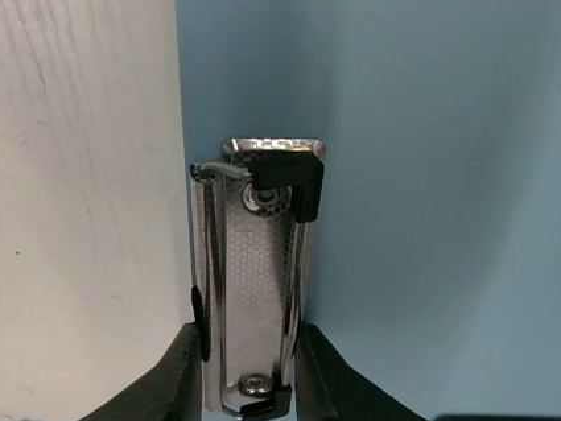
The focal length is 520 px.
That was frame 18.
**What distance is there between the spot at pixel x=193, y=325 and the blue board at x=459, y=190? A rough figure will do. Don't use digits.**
Seven centimetres

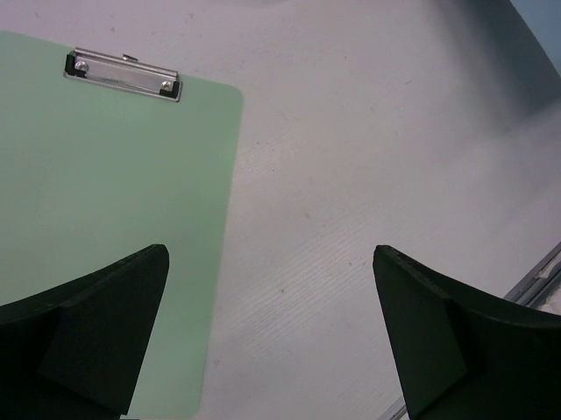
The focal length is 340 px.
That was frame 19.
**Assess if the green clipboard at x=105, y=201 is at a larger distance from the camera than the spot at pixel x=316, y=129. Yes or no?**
No

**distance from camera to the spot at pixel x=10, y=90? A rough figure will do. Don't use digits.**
Twenty-nine centimetres

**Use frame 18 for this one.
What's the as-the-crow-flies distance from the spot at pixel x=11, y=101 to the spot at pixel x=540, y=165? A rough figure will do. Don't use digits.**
Fifteen centimetres

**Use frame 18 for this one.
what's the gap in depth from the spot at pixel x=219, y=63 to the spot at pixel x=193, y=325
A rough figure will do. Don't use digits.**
Three centimetres

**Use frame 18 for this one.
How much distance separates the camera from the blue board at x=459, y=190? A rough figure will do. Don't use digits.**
Twelve centimetres

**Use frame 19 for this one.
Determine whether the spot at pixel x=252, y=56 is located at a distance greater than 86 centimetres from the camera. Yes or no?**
No

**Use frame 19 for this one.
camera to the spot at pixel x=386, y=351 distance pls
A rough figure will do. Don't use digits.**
Thirty-five centimetres

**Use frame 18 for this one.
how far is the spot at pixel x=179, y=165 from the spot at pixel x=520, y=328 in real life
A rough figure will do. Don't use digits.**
Twelve centimetres

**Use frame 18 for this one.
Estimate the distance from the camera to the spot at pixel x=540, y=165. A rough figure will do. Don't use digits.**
Twelve centimetres

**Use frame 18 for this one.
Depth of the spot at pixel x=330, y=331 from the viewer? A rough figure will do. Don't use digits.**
Fifteen centimetres

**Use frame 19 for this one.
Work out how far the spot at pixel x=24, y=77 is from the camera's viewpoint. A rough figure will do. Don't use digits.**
Twenty-nine centimetres

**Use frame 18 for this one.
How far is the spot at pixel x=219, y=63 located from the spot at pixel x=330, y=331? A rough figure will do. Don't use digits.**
Eight centimetres

